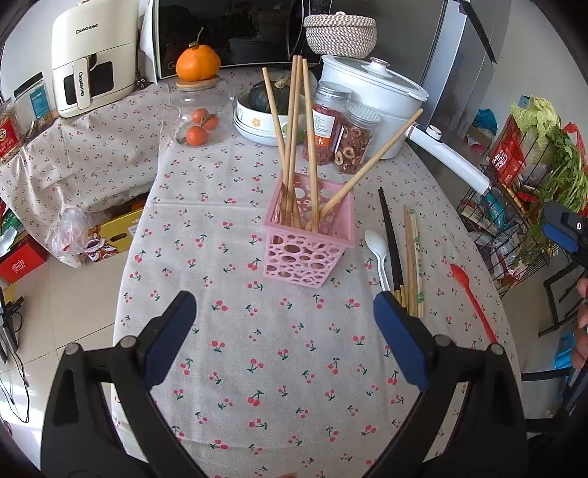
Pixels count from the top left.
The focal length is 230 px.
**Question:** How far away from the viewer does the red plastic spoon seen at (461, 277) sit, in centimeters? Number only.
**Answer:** 27.5

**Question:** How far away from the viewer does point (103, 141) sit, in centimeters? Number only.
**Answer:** 37.4

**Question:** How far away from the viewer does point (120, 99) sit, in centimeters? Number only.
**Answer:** 35.9

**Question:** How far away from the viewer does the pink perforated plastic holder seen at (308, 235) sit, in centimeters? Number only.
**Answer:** 17.6

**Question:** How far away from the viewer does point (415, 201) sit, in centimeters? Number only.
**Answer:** 38.0

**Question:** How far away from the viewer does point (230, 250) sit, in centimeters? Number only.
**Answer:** 27.1

